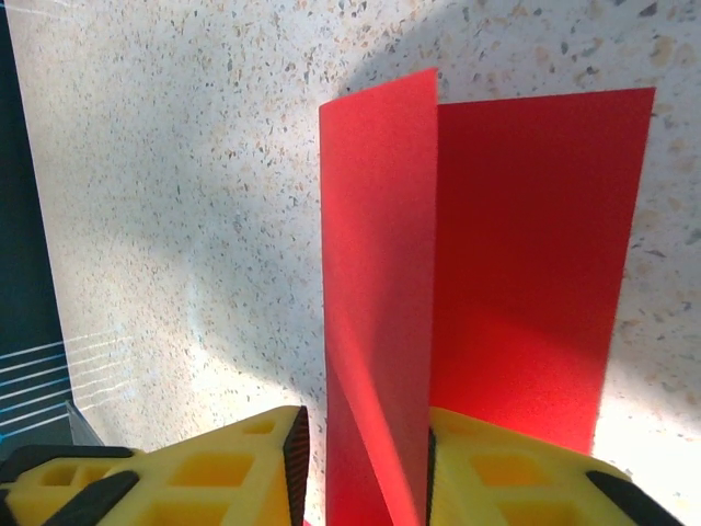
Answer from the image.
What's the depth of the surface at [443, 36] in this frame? I'd estimate 0.12 metres.
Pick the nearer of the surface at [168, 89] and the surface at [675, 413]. The surface at [675, 413] is closest.
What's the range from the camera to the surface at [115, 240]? Somewhere near 0.34 metres.
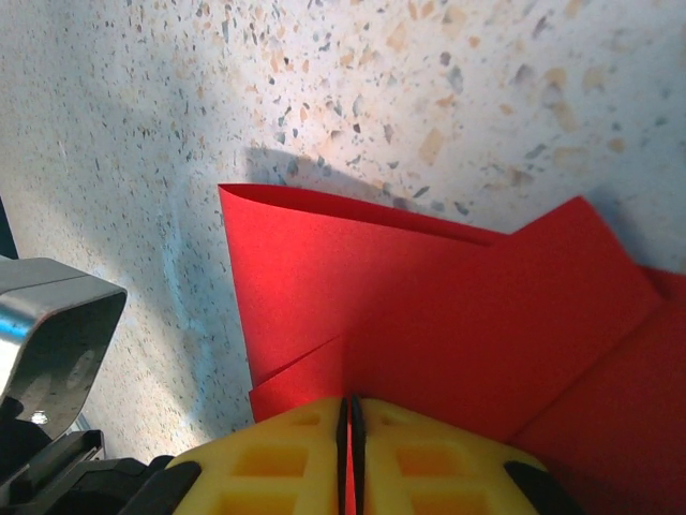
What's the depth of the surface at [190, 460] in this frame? I'd estimate 0.06 metres.
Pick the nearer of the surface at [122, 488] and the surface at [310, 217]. The surface at [310, 217] is closest.
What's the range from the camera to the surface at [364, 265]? Somewhere near 0.08 metres.
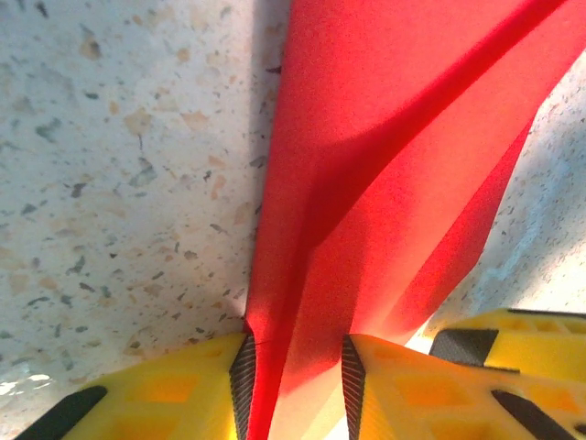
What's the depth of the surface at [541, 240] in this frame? I'd estimate 0.16 metres.
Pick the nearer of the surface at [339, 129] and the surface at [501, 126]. The surface at [339, 129] is closest.
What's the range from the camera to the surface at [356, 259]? Somewhere near 0.09 metres.
